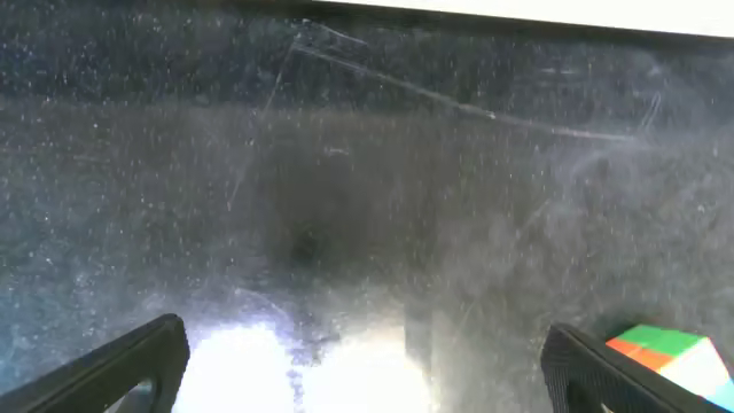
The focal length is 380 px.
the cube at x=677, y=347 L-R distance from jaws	right: 18.8 centimeters
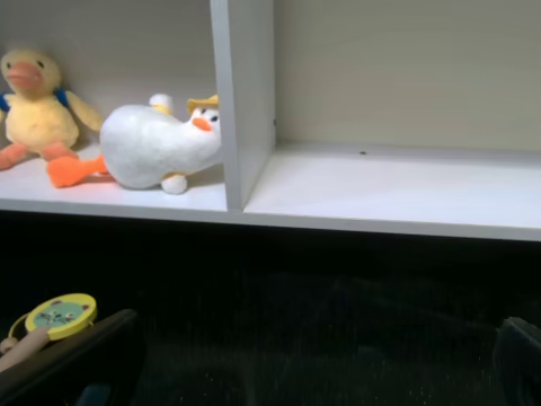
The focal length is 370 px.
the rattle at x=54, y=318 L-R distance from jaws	left: 21.8 centimeters
